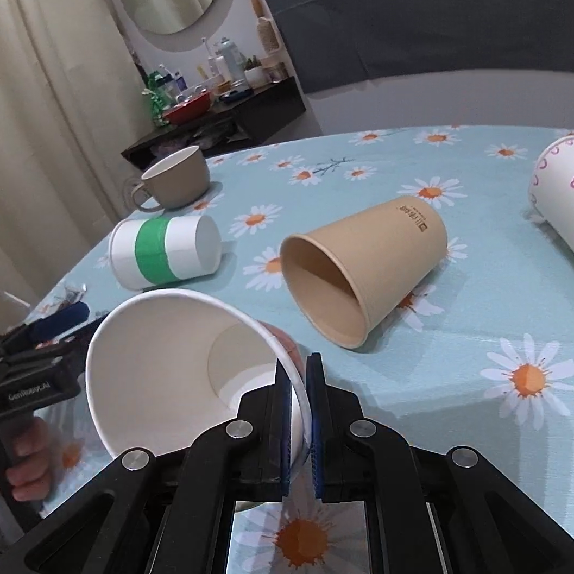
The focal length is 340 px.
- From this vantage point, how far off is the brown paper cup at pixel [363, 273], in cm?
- It's roughly 15.4 centimetres from the lens.
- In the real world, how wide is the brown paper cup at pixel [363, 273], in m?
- The brown paper cup at pixel [363, 273]: about 0.057 metres.
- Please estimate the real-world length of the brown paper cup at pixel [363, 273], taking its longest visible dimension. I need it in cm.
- It's 10.2 centimetres long.
